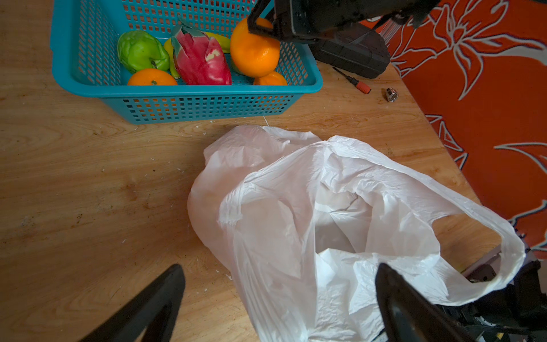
### Tell me whether the teal basket at (x=90, y=23) is above or below the gripper axis in the wrist view, and how far. Use centimeters. Use a full sentence.
The vertical component of the teal basket at (x=90, y=23)'s offset from the gripper axis, in the wrist image, is 13 centimetres up.

### Tell me whether the dragon fruit at (x=202, y=67) is above or below the gripper axis in the wrist view, and how far. Use centimeters. Use a full sentence.
The vertical component of the dragon fruit at (x=202, y=67)'s offset from the gripper axis, in the wrist image, is 8 centimetres up.

### Compute the depth of the dragon fruit at (x=202, y=67) in camera coordinates. Use centimeters. Use a full sentence.
From the lens, the dragon fruit at (x=202, y=67) is about 30 centimetres away.

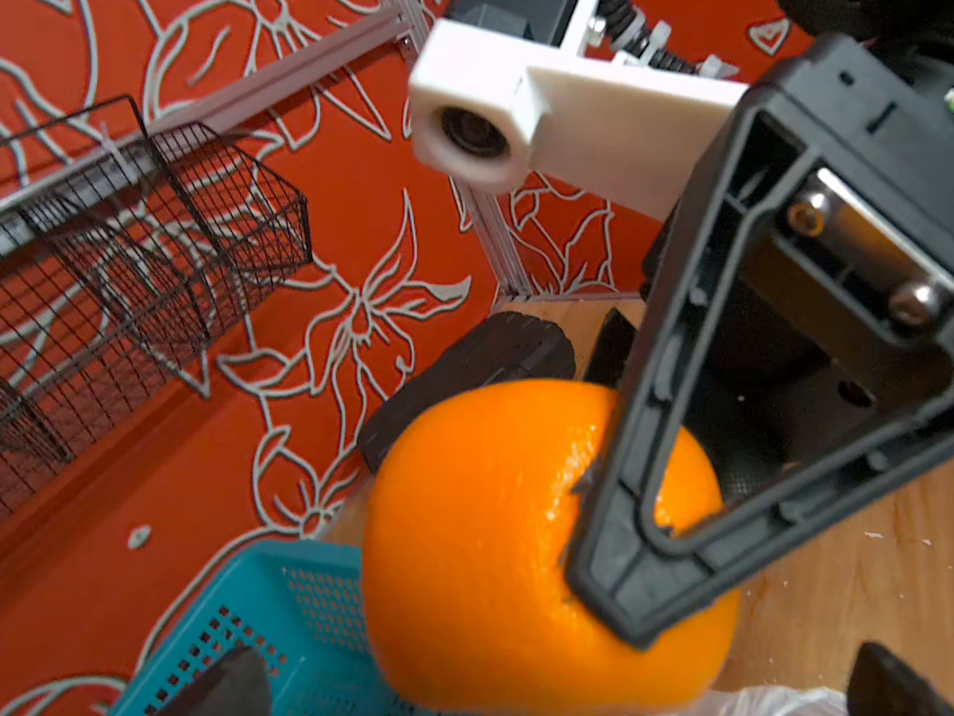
### Tell me whether the orange at (x=483, y=633) is above or below the gripper axis in the wrist view, and how far. Use centimeters. Use a full sentence.
The vertical component of the orange at (x=483, y=633)'s offset from the gripper axis, in the wrist image, is 1 centimetre up.

### Compute the depth of the orange at (x=483, y=633) in camera coordinates. Use centimeters. Use a full sentence.
From the lens, the orange at (x=483, y=633) is about 9 centimetres away.

